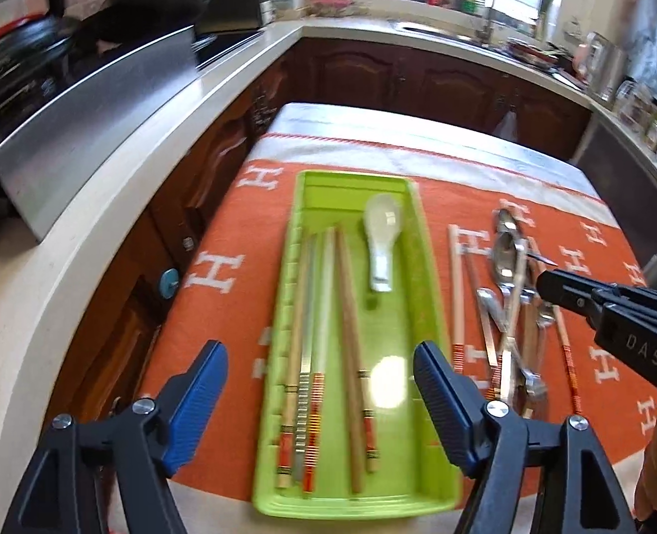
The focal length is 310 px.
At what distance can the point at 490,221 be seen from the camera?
1.134 feet

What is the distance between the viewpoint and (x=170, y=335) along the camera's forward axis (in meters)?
0.232

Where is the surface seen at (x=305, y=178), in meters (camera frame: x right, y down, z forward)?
(-0.024, -0.091, 0.309)

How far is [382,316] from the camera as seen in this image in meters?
0.257

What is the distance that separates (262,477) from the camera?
0.140 metres

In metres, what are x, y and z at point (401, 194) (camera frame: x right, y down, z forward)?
(0.078, -0.077, 0.316)

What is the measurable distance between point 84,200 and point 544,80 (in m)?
1.224

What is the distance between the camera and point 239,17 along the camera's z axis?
2.096 feet

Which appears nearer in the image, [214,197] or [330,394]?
[330,394]

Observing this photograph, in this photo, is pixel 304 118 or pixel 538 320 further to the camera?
pixel 304 118

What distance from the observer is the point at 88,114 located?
0.623 ft

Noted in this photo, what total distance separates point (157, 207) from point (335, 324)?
0.753 feet

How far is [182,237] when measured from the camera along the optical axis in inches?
14.40

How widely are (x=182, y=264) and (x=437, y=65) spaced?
925 millimetres

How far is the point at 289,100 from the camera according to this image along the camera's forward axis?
2.694 feet

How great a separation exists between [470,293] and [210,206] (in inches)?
14.94

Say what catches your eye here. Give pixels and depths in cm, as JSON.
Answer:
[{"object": "white ceramic spoon", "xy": [382, 240], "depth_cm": 29.2}, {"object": "steel panel", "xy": [94, 128], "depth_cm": 20.3}, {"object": "pale countertop", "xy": [69, 253], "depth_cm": 16.1}, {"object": "lime green tray", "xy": [286, 428], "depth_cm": 19.2}]

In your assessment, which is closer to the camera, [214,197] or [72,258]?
[72,258]
